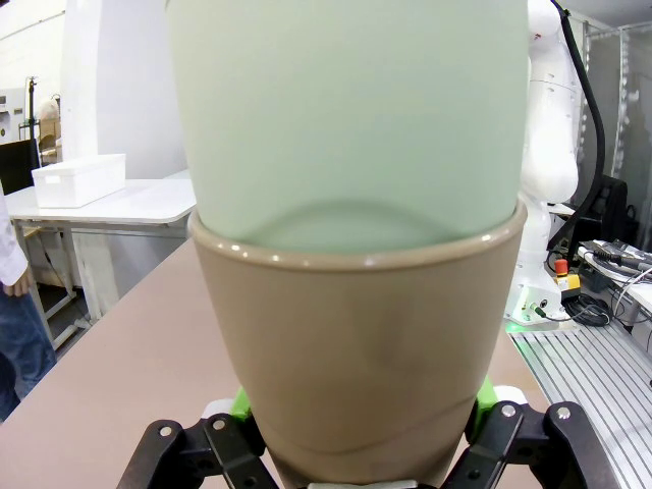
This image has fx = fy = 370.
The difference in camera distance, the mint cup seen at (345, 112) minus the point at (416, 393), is -2.2 cm.
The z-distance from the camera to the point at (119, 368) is 38.6 cm.
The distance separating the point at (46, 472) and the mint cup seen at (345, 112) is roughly 38.6 cm.
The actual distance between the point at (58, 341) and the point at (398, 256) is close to 235.5 cm.
